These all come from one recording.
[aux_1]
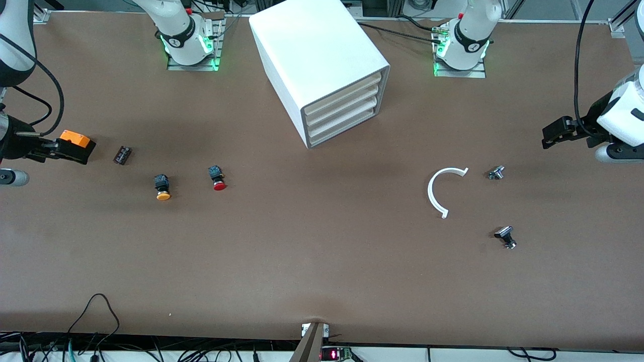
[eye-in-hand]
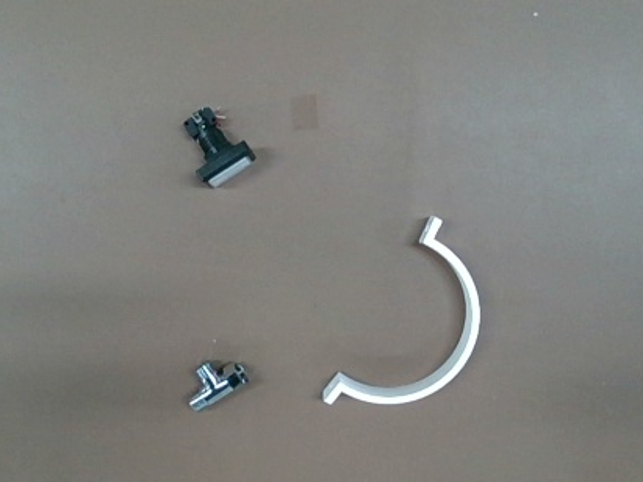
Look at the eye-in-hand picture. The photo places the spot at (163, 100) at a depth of 543 mm.
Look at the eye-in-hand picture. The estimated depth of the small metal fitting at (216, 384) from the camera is 543 mm.
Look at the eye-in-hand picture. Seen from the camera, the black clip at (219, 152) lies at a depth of 525 mm.
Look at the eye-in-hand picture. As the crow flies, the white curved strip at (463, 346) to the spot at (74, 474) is 393 mm.
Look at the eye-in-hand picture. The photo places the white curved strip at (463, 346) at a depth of 549 mm.
